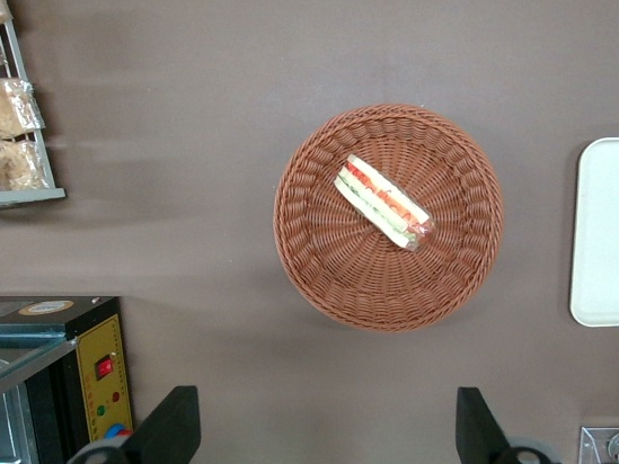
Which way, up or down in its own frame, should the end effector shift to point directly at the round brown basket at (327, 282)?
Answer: Down.
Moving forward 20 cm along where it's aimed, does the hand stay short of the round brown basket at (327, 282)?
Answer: Yes.
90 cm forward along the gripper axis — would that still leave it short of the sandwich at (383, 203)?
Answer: No.
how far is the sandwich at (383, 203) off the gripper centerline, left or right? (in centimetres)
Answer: 3.8 cm to the right.
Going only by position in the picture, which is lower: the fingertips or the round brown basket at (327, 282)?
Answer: The fingertips.
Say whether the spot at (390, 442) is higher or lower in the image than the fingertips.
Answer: Lower.
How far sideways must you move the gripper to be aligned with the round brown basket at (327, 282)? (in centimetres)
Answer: 3.6 cm to the left.
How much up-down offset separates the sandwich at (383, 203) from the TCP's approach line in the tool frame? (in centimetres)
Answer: 5.2 cm up.
